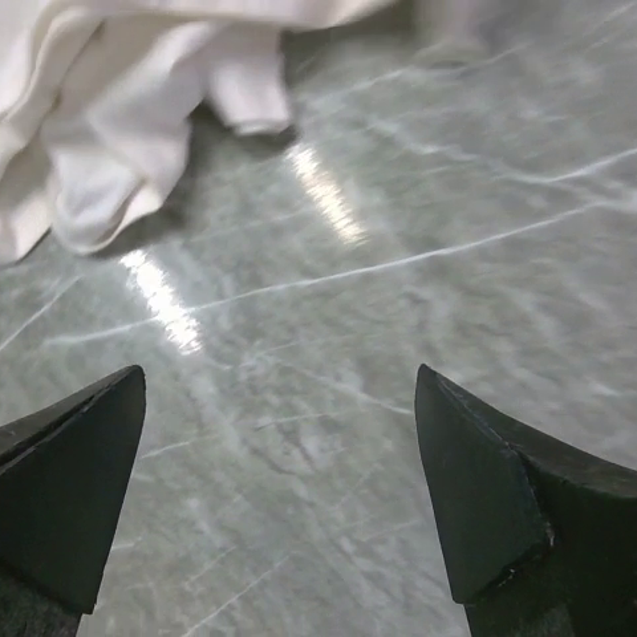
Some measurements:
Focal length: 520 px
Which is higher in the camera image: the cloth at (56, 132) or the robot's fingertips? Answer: In the camera image, the cloth at (56, 132) appears higher than the robot's fingertips.
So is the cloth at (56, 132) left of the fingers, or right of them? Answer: Left!
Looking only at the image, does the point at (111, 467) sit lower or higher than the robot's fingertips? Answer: In the image, the point at (111, 467) appears lower than the robot's fingertips.
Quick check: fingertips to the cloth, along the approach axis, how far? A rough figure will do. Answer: About 181 mm along the axis.
